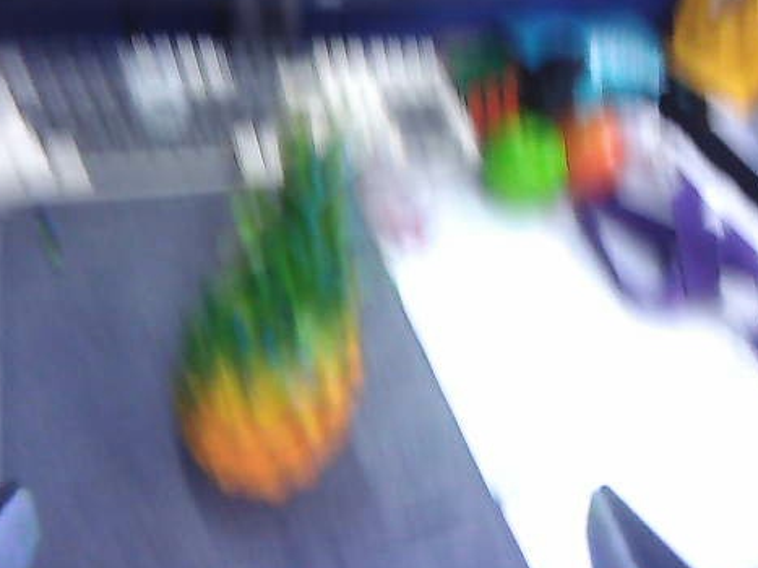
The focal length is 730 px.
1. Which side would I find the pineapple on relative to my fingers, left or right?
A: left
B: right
A
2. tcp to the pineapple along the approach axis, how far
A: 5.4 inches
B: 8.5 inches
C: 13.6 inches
B
